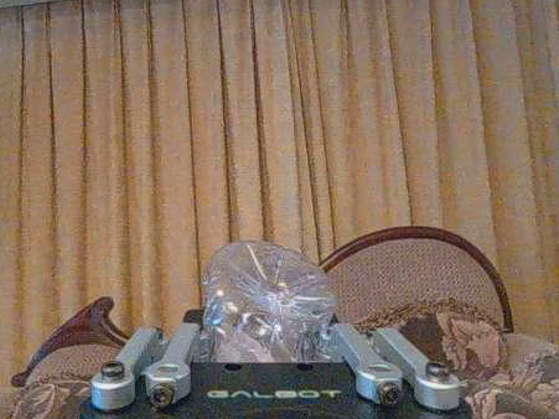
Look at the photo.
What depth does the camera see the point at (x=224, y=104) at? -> around 227.8 cm
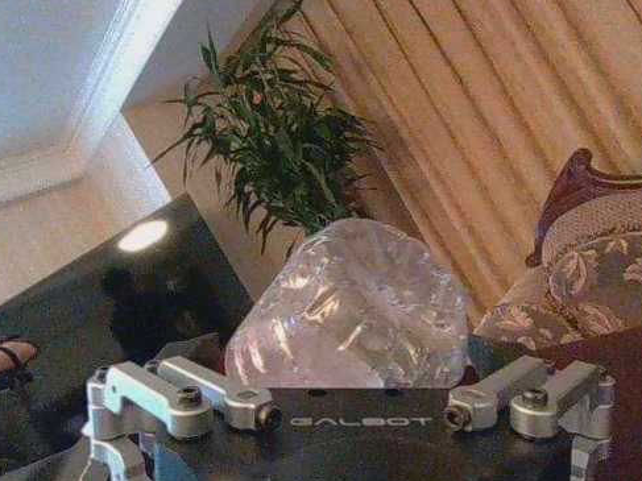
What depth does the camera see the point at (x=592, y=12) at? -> around 191.7 cm
